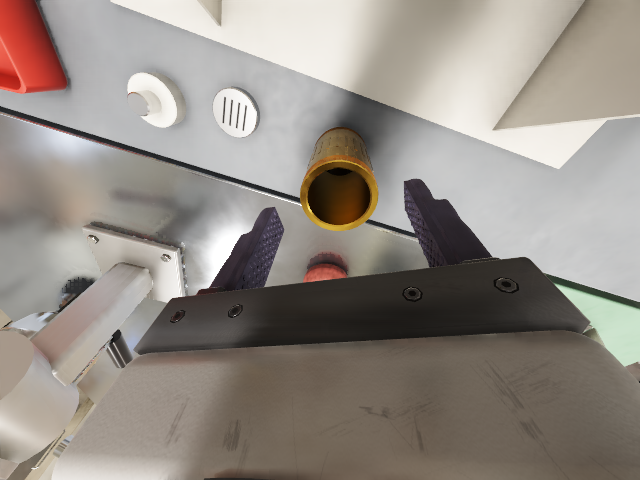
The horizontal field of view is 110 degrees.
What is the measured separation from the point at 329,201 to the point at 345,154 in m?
0.054

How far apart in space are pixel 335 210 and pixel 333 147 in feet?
0.161

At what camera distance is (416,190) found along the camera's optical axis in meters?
0.122

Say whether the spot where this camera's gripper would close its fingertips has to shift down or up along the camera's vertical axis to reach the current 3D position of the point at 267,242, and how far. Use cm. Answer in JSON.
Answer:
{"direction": "down", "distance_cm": 2.3}

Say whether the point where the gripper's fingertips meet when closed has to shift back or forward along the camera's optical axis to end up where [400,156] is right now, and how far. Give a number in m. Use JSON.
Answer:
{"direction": "forward", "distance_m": 0.082}

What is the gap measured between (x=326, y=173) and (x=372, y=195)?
0.102 m

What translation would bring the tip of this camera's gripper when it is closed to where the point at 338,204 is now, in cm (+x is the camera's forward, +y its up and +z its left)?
(4.7, 0.9, -0.4)

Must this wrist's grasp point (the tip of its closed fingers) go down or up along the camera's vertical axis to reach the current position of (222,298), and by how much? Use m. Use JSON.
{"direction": "down", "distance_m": 0.041}

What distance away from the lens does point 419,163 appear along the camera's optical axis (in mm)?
236

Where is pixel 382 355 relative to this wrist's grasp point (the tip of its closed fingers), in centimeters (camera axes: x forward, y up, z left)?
(-10.4, -4.5, -0.1)

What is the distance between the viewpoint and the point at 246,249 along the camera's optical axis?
11.8 cm

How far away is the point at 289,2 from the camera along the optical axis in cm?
16.9

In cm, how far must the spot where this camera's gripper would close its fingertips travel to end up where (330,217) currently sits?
2.9

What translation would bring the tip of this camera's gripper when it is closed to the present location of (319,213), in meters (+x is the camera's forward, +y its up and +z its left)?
(0.025, -0.001, 0.013)

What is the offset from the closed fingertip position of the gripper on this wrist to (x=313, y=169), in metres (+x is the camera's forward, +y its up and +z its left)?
(-0.004, 0.024, 0.016)

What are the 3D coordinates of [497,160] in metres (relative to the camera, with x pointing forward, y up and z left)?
(0.228, 0.080, -0.179)

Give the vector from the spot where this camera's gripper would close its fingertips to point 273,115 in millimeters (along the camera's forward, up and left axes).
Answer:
(68, 99, 57)

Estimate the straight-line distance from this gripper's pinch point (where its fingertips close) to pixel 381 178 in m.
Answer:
0.121

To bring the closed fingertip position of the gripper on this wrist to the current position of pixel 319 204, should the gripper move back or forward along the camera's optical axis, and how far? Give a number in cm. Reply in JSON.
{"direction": "forward", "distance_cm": 3.5}

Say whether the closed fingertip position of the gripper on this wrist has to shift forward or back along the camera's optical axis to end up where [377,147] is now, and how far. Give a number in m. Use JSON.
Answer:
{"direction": "forward", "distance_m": 0.079}
